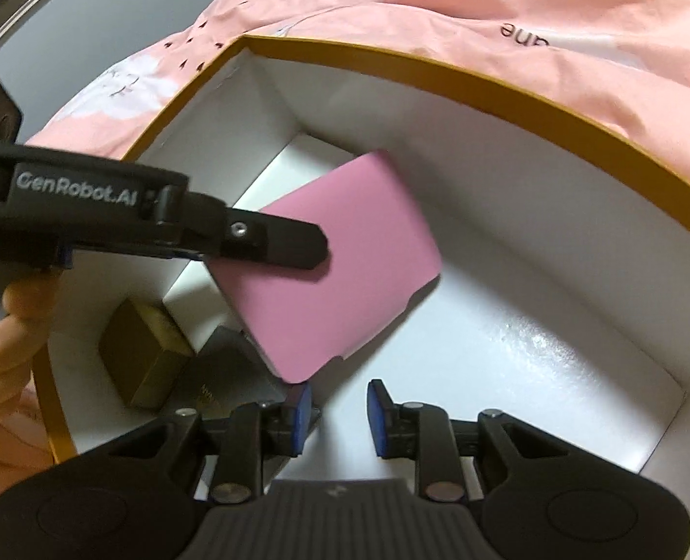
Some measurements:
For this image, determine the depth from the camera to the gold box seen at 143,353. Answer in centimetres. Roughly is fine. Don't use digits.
eighteen centimetres
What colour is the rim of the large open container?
The rim is a golden yellow-brown.
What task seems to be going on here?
Moving items in or out of a box.
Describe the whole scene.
A large open box with a white inside sits on pink printed fabric, with a pink case, a small gold box and a dark item in it. A black gripper is at the bottom of the view, and another black arm labelled GenRobot.AI reaches in from the left over the pink case. Part of a person's hand is visible at the left edge.
